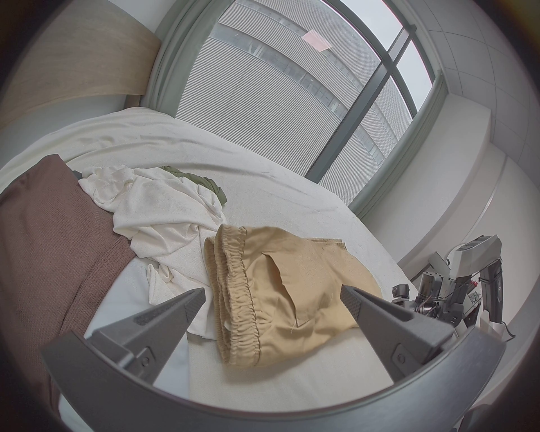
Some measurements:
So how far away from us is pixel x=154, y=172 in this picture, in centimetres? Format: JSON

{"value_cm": 24.3}

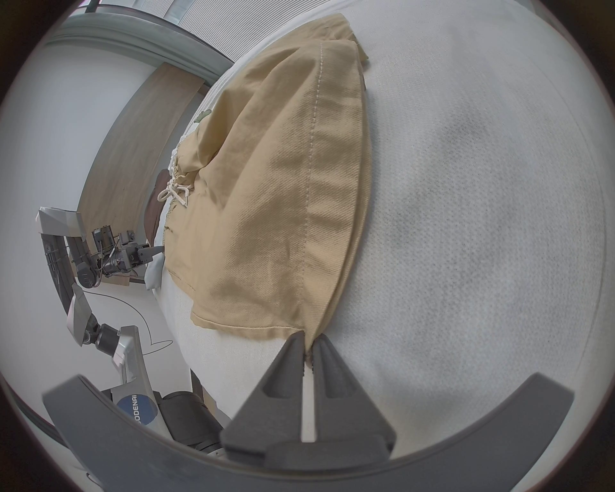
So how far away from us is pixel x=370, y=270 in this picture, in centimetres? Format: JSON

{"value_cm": 7.3}

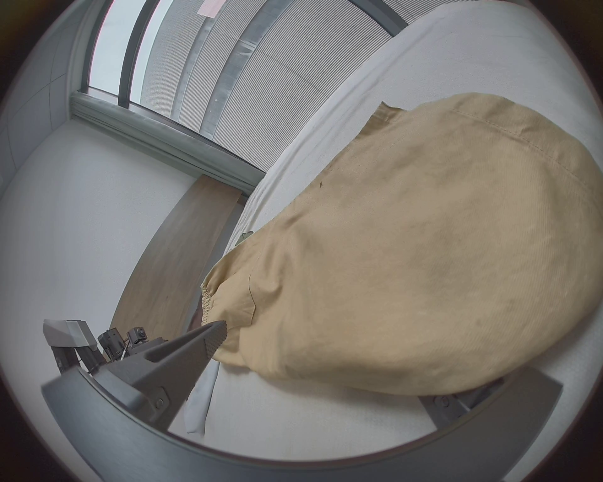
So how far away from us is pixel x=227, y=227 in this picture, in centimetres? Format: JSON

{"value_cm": 116.8}

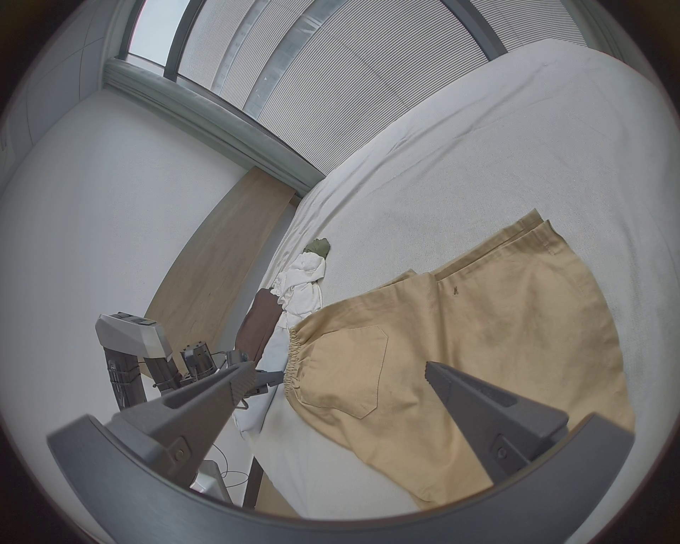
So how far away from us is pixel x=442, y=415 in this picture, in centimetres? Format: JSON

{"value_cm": 12.7}

